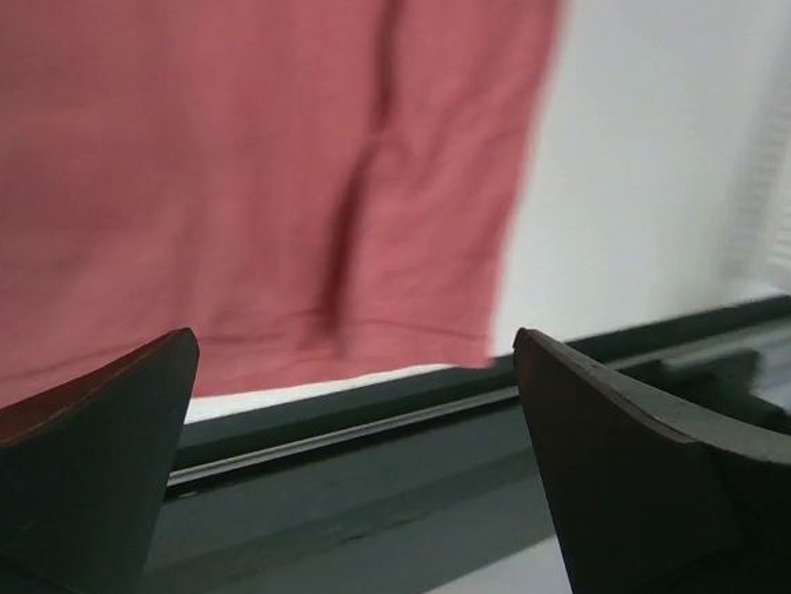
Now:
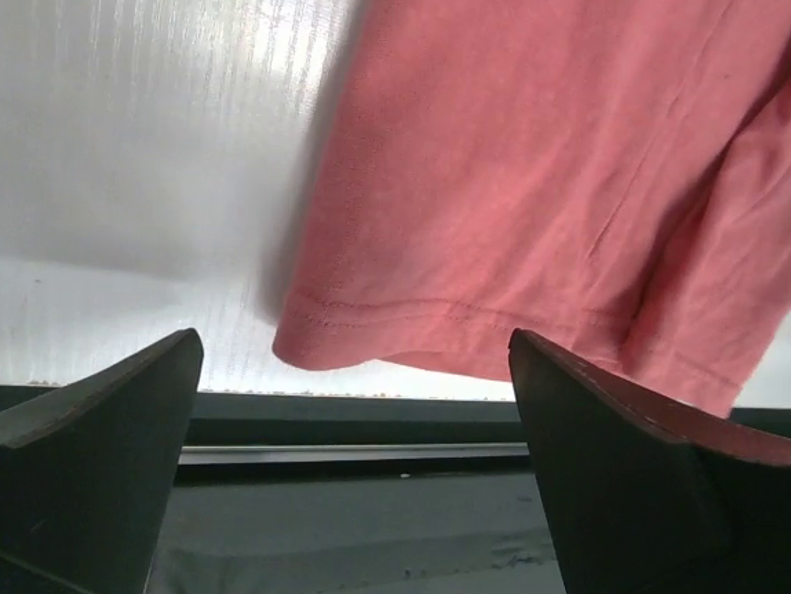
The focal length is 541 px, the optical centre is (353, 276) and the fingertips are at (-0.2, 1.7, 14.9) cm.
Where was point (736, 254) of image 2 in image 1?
[425, 229]
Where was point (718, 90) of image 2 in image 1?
[325, 111]
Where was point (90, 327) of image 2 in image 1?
out of view
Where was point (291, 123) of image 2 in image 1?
out of view
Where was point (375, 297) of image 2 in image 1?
[37, 364]
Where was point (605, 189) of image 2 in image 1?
[254, 214]
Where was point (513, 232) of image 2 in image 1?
[174, 275]
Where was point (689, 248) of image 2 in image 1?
[360, 240]
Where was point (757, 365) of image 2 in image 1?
[495, 311]
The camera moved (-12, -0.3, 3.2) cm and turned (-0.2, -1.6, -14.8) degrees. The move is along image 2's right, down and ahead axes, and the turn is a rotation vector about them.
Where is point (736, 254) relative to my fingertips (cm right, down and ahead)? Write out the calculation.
Match in image 1: (425, 229)
Lens distortion: small
With the camera's turn undone = (425, 229) rotated by (0.2, 1.6, 14.8) degrees = (450, 249)
Parallax in x = 450 - 736 = -286 px
Pixels from centre = 450 - 353 = 97 px
Depth = (focal length * move right - pixels from centre * move ahead) / parallax = (541 * (-12) - 97 * 3.2) / (-286) = (-6492 - 310.4) / (-286) = -6802.4 / (-286) = 23.8 cm
Right of the camera ~ 17.3 cm
Down from the camera ~ -1.0 cm
From the fingertips = (right, down, depth) - fingertips = (17.3, -1.0, 23.8) - (-0.2, 1.7, 14.9) = (17.5, -2.7, 8.9) cm
Would the fingertips close on that exact spot? no
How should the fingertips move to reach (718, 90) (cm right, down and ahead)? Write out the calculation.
Match in image 1: (325, 111)
Lens distortion: small
With the camera's turn undone = (325, 111) rotated by (0.2, 1.6, 14.8) degrees = (383, 109)
Parallax in x = 383 - 718 = -335 px
Pixels from centre = 383 - 353 = 30 px
Depth = (focal length * move right - pixels from centre * move ahead) / parallax = (541 * (-12) - 30 * 3.2) / (-335) = (-6492 - 96) / (-335) = -6588 / (-335) = 19.7 cm
Right of the camera ~ 13.6 cm
Down from the camera ~ -6.9 cm
From the fingertips = (right, down, depth) - fingertips = (13.6, -6.9, 19.7) - (-0.2, 1.7, 14.9) = (13.8, -8.6, 4.8) cm
Would the fingertips close on that exact spot? no
